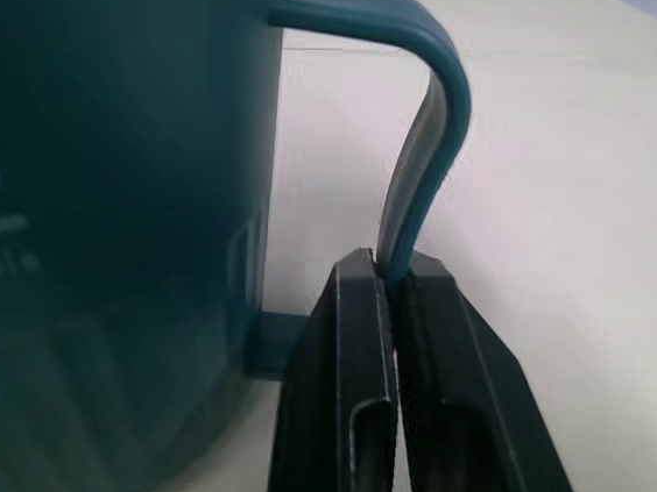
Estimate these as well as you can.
camera range to the spot at (374, 344): 6.3 centimetres.
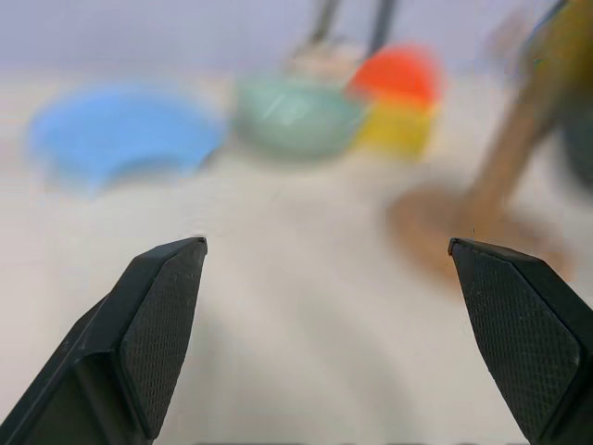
camera range to the spot at (586, 305): 6.5 centimetres.
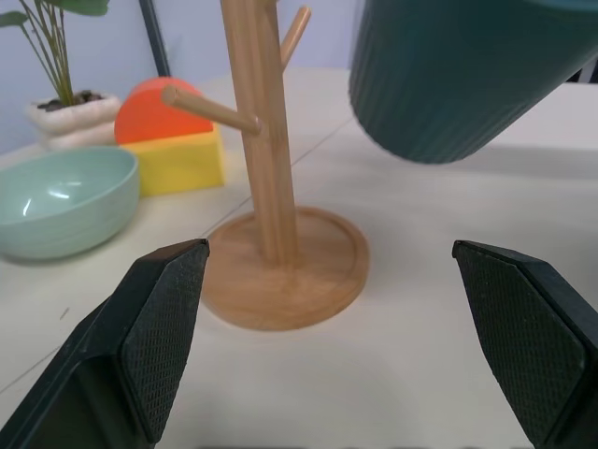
camera range to the spot at (330, 235): 28.8 centimetres.
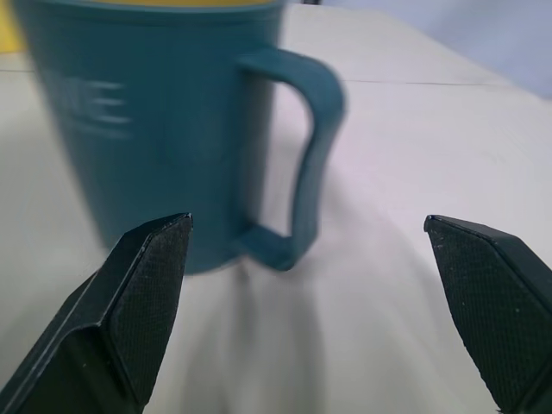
camera range to the spot at (492, 389): 7.0 centimetres.
